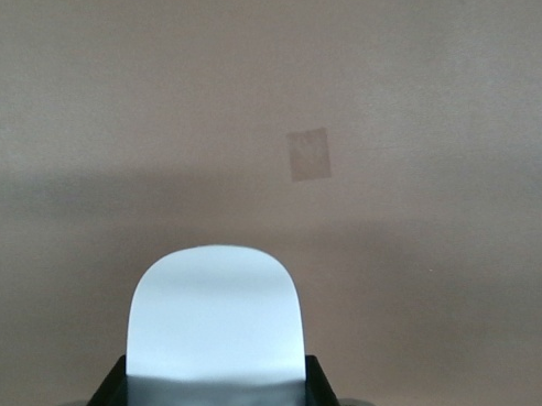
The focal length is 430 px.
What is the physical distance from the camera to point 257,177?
0.863ft

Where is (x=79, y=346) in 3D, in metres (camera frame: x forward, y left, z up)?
(0.279, 0.130, -0.097)

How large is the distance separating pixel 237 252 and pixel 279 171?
119 mm

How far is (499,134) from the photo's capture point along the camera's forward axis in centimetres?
25.8

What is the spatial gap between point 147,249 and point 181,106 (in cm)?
9.3

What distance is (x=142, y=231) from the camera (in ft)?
0.881

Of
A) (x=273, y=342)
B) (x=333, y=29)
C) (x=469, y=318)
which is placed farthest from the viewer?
(x=469, y=318)

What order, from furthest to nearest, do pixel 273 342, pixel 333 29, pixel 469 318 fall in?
pixel 469 318, pixel 333 29, pixel 273 342

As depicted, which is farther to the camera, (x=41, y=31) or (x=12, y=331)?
(x=12, y=331)

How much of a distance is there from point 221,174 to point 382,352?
15.4 cm

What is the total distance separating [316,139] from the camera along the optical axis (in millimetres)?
260

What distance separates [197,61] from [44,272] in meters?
0.170

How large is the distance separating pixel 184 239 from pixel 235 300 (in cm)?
13.3

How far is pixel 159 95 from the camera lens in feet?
0.843

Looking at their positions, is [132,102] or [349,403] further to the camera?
[349,403]

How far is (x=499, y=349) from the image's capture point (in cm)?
27.5

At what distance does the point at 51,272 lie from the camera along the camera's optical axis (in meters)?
0.273

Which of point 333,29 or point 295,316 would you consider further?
point 333,29

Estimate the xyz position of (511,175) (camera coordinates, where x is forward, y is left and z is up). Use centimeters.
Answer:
(26.1, -14.3, 1.6)

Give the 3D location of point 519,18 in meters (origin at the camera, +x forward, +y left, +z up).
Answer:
(0.249, -0.140, 0.104)

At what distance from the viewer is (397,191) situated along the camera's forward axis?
0.864ft

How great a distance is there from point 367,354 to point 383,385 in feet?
0.079

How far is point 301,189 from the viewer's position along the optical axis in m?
0.264
